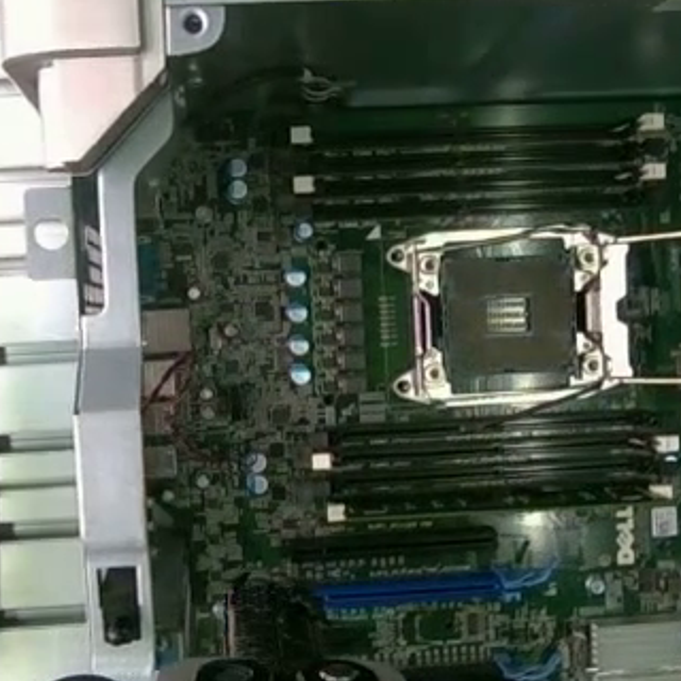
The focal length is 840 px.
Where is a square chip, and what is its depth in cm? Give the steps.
Pixel: (507, 303)
Edge pixels: (444, 315), (576, 310)
Size in pixels = √((576 - 444)² + (315 - 310)²) = 132 px
Physical size ≈ 5.8 cm
Distance from the camera = focal length × physical size / size in pixels = 840 × 5.8 / 132 = 36.9 cm
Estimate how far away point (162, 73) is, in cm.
21.1
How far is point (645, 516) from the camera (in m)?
0.368
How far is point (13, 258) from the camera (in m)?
0.375
